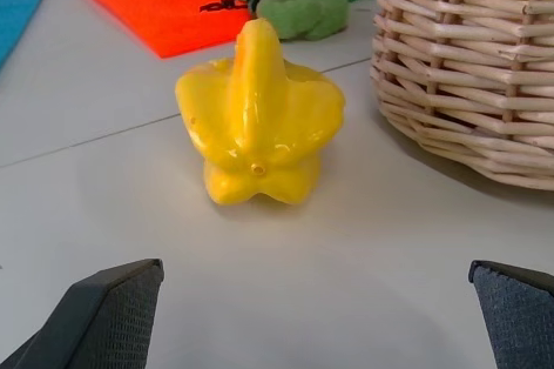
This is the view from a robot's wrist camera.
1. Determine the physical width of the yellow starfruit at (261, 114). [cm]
6.8
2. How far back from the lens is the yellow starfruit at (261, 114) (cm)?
17.3
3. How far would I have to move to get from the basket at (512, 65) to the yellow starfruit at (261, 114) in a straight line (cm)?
9.4
